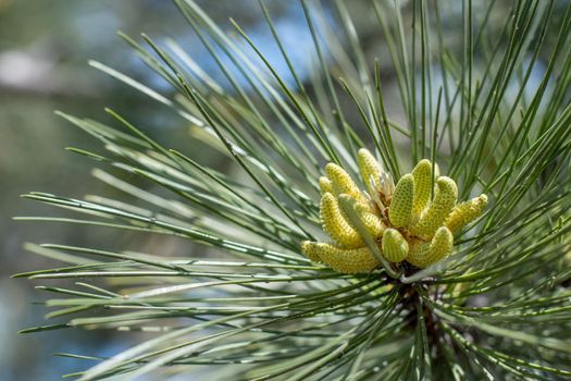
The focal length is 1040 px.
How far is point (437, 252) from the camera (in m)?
0.33
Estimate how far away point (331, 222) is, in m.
0.33
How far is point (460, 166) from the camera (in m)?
0.36
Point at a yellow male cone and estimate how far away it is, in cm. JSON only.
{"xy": [340, 257], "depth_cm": 33.5}
